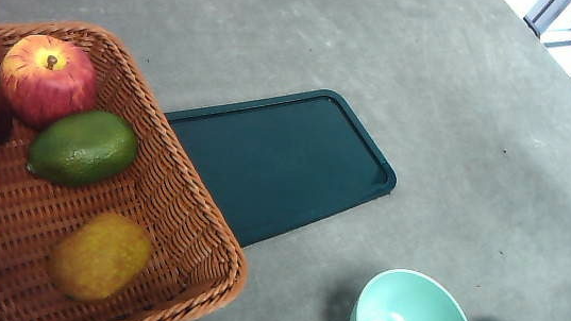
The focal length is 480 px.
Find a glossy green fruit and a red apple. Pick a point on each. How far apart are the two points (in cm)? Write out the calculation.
Glossy green fruit: at (86, 147), depth ≈ 38.0 cm
Red apple: at (46, 71), depth ≈ 37.7 cm
Difference in the image plane ≈ 6.6 cm
Depth difference = 38.0 − 37.7 = 0.3 cm
Straight-line distance = √(difference in the image plane² + depth difference²) = √(6.6² + 0.3²) = 6.6 cm
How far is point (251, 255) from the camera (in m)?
0.460
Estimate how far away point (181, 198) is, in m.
0.402
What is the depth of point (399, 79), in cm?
72.5
